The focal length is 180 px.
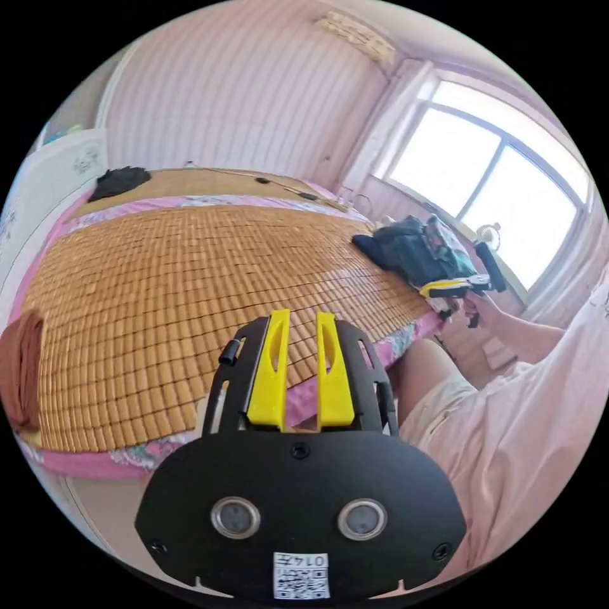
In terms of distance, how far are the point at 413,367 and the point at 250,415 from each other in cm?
46.2

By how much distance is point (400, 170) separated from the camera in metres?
1.419

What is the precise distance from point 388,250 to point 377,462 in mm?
868

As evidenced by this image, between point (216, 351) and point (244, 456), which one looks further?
point (216, 351)

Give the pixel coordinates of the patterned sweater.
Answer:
(449, 244)

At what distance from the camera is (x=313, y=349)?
32.9cm

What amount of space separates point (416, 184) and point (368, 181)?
538mm

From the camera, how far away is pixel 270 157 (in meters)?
1.306

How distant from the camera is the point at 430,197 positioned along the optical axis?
1.310 meters

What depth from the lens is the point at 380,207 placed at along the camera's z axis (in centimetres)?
163.7

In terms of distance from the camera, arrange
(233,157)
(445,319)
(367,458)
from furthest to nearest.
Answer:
1. (233,157)
2. (445,319)
3. (367,458)

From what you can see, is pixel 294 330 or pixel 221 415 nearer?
pixel 221 415

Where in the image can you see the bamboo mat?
[190, 285]

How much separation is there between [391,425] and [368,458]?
0.88 inches

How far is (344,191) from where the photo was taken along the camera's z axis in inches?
65.47

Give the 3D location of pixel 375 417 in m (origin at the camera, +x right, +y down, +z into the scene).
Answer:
(0.027, 0.042, 0.060)

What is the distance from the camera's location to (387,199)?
5.116 feet

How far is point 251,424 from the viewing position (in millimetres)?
60

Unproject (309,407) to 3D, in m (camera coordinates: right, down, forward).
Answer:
(0.006, 0.155, 0.260)
